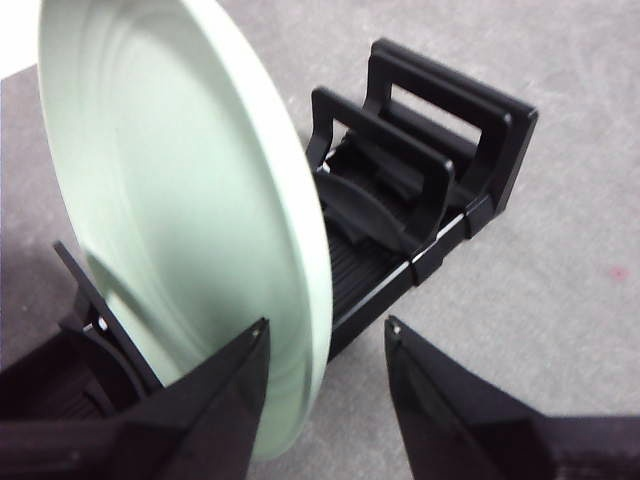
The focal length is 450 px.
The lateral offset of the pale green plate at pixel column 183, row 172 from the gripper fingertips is 4.8 centimetres left.
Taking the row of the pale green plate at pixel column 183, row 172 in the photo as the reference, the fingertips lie below it.
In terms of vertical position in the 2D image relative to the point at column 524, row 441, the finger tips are further up.
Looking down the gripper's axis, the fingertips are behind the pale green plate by 3.6 centimetres.
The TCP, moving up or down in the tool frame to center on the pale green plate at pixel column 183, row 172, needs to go 4.0 centimetres up.
